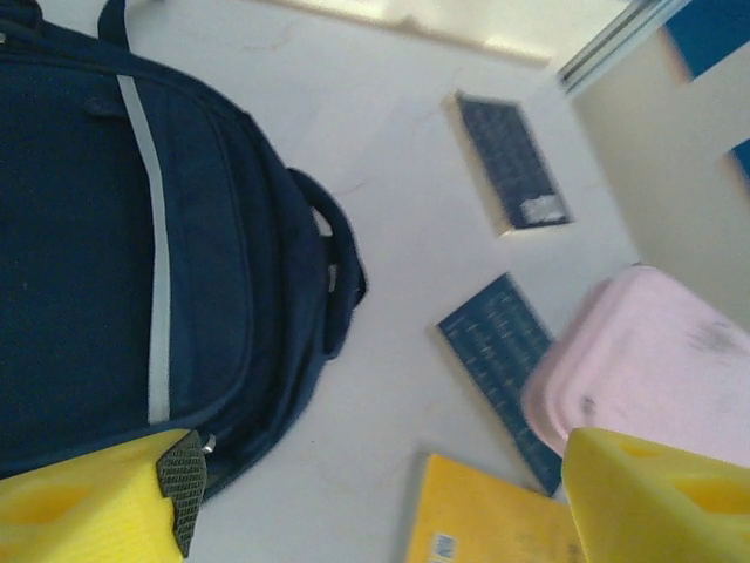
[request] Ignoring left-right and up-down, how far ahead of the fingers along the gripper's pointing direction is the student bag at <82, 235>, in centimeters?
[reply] 17
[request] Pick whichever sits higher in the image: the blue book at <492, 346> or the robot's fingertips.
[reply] the blue book at <492, 346>
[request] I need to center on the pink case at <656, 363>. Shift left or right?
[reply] right
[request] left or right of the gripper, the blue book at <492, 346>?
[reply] right
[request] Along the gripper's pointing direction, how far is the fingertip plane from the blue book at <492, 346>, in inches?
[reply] 12
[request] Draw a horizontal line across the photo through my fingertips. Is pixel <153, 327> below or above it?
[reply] above
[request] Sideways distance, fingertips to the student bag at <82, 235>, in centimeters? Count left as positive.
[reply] 17
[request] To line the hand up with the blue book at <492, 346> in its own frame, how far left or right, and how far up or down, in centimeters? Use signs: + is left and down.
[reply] -11, 17
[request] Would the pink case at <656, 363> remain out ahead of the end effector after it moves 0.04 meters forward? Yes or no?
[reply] yes
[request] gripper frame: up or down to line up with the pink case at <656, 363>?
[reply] down
